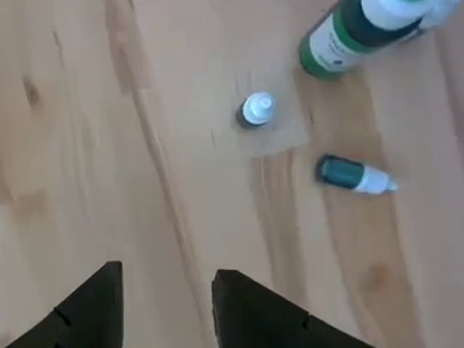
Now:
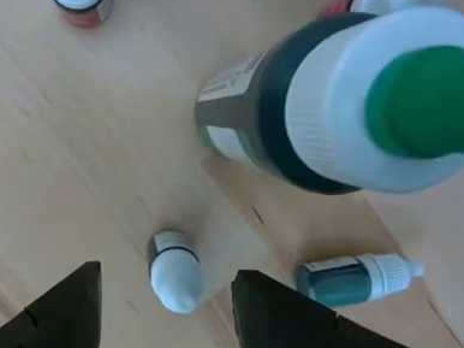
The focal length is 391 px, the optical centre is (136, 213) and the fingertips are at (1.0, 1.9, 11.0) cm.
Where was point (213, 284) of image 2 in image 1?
[265, 149]
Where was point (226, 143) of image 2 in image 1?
[319, 44]
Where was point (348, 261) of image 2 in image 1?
[354, 160]
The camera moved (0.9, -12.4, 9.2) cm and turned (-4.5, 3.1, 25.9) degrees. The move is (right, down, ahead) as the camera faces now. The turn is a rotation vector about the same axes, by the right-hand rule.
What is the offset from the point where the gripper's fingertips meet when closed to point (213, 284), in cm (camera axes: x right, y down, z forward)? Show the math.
Same point in image 1: (265, 149)
Lens distortion: small
Without the rotation = (265, 149) rotated by (4.5, -3.1, -25.9) degrees = (197, 73)
Parallax in y = 73 - 284 = -211 px
Pixels from centre = 73 - 213 = -140 px
Depth = (focal length * move down - pixels from centre * move ahead) / parallax = (391 * (-12.4) - (-140) * 9.2) / (-211) = (-4848.4 - (-1288)) / (-211) = -3560.4 / (-211) = 16.9 cm
Right of the camera = (x - centre x) * depth / focal length = (213 - 136) * 16.9 / 391 = 3.3 cm
Down from the camera = (y - centre y) * depth / focal length = (284 - 213) * 16.9 / 391 = 3.1 cm
From the fingertips = (right, down, depth) - fingertips = (3.3, 3.1, 16.9) - (1.0, 1.9, 11.0) = (2.3, 1.2, 5.9) cm
Between the fingers? no
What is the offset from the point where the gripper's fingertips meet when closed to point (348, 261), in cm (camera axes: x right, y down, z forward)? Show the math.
Same point in image 1: (354, 160)
Lens distortion: small
Without the rotation = (354, 160) rotated by (4.5, -3.1, -25.9) degrees = (281, 46)
Parallax in y = 46 - 261 = -215 px
Pixels from centre = 46 - 213 = -167 px
Depth = (focal length * move down - pixels from centre * move ahead) / parallax = (391 * (-12.4) - (-167) * 9.2) / (-215) = (-4848.4 - (-1536.4)) / (-215) = -3312 / (-215) = 15.4 cm
Right of the camera = (x - centre x) * depth / focal length = (348 - 136) * 15.4 / 391 = 8.3 cm
Down from the camera = (y - centre y) * depth / focal length = (261 - 213) * 15.4 / 391 = 1.9 cm
From the fingertips = (right, down, depth) - fingertips = (8.3, 1.9, 15.4) - (1.0, 1.9, 11.0) = (7.3, 0.0, 4.4) cm
Between the fingers? no
